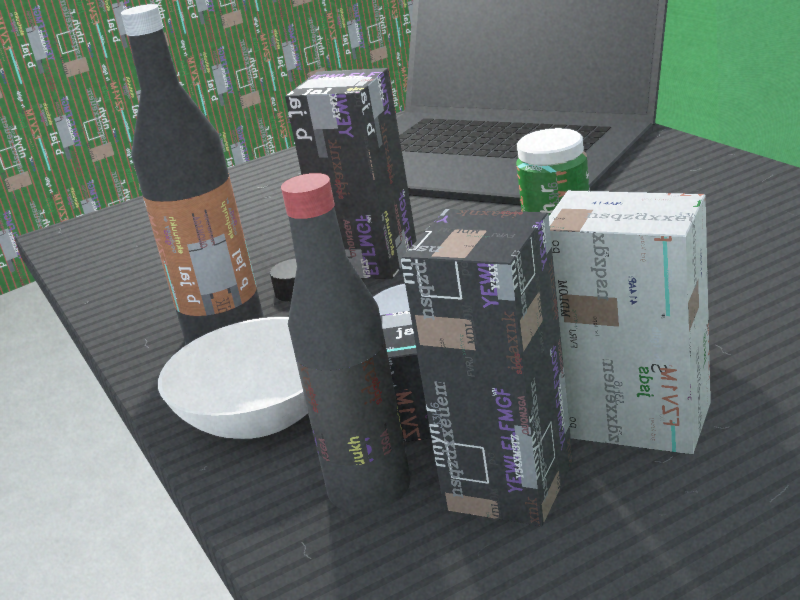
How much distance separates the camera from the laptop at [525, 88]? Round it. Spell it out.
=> Fifty-three inches.
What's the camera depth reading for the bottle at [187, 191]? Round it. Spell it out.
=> Thirty-five inches.
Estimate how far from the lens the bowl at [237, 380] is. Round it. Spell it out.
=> Thirty-five inches.
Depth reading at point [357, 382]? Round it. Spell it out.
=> Twenty-seven inches.
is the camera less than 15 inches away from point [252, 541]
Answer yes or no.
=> No.
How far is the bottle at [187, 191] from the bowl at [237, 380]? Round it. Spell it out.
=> Six inches.
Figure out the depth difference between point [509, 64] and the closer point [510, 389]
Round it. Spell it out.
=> Twenty-eight inches.
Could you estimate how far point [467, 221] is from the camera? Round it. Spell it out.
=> Twenty-six inches.
